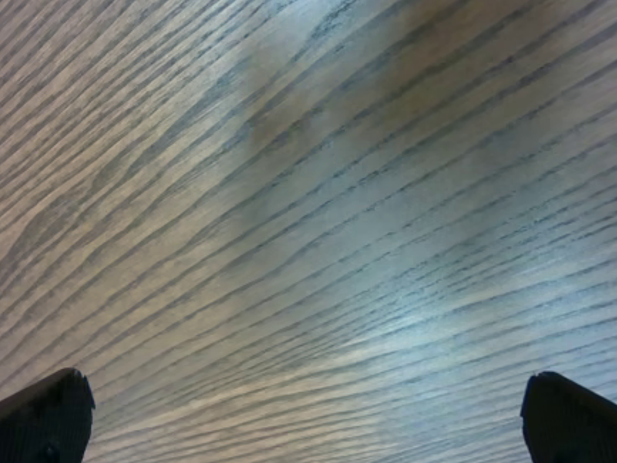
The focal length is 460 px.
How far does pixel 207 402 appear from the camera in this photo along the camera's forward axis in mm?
239

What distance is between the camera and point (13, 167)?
0.19 m

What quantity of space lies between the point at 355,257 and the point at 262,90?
7.2 cm

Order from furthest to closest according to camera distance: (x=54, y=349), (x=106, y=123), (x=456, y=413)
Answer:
(x=54, y=349)
(x=456, y=413)
(x=106, y=123)

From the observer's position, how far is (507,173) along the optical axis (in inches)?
6.20

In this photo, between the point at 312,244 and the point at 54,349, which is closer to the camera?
the point at 312,244

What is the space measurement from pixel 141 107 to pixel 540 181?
0.471ft

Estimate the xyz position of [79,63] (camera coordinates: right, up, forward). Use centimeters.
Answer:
(-8.2, 6.0, 16.4)

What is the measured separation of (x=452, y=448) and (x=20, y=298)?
22.5cm

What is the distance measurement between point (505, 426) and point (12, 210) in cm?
24.3

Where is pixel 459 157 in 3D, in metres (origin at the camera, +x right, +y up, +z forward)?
(0.052, 0.025, 0.158)

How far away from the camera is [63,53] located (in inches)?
6.43

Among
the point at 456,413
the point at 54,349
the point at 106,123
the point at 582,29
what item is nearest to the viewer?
the point at 582,29

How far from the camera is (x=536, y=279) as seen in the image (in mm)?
175

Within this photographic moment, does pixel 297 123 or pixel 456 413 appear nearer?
pixel 297 123

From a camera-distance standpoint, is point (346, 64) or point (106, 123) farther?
point (106, 123)

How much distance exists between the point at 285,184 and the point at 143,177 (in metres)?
0.06

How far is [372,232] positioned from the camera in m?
0.18

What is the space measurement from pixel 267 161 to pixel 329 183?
0.080 ft

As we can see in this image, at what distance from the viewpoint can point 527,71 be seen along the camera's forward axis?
142 mm

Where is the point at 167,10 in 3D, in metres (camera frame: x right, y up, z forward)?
(-0.046, 0.073, 0.150)

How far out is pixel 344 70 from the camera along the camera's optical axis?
151 mm

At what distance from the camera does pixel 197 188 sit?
18.0 cm
